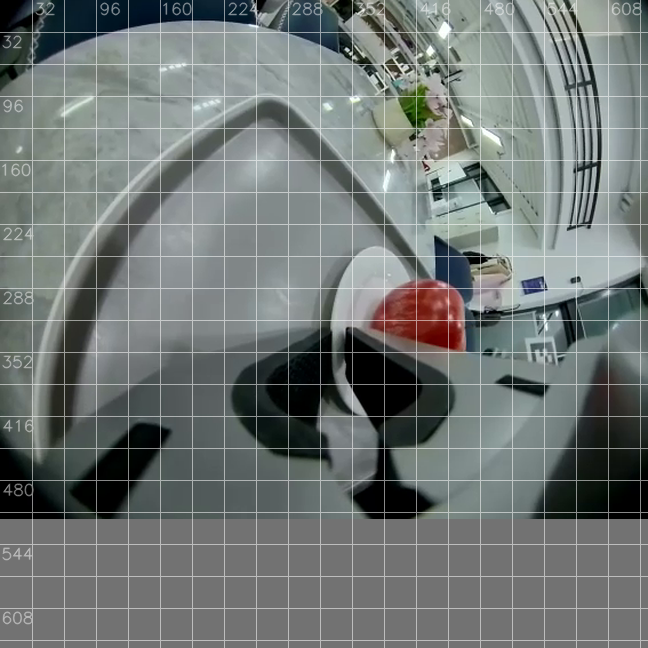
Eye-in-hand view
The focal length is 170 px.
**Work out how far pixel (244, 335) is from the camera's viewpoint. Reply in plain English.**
Somewhere near 8.3 cm.

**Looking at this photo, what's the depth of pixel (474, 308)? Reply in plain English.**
Looks like 208.4 cm.

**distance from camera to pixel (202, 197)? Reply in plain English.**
That's 7.8 cm.

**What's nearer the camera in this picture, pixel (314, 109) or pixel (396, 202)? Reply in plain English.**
That's pixel (314, 109).

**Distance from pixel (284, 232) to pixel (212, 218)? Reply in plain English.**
The distance is about 4.5 cm.

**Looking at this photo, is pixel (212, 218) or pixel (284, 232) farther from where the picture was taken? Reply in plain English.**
Pixel (284, 232).

